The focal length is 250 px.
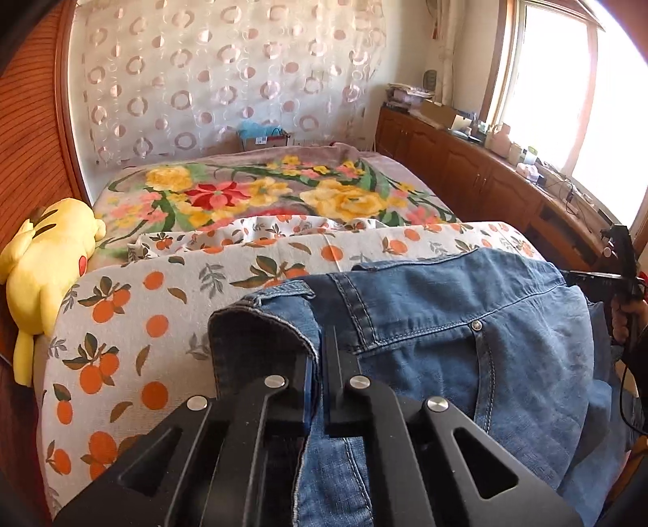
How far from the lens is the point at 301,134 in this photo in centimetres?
167.0

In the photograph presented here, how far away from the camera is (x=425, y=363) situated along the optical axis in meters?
0.141

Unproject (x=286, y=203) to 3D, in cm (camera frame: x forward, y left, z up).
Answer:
(77.7, 10.1, 21.9)

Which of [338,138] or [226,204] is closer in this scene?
[226,204]

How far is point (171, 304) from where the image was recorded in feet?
0.560

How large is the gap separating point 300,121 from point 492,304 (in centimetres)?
184.2

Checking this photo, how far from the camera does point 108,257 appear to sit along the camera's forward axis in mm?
428

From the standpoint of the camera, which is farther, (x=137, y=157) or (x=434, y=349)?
(x=137, y=157)

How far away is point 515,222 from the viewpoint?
1025mm

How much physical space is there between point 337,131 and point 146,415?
80.08 inches

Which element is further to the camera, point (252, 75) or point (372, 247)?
point (252, 75)

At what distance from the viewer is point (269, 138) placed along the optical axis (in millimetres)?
1456

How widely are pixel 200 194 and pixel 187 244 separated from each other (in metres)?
0.312

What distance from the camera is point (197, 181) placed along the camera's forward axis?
2.647ft

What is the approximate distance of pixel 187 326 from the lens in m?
0.161

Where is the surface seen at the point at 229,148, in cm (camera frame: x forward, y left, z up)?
(155.3, 63.7, 88.0)

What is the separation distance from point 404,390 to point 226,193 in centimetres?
81.8

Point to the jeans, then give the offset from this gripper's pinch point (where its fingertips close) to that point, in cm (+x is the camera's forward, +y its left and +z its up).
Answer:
(446, 317), offset (3.2, -9.4, 0.2)
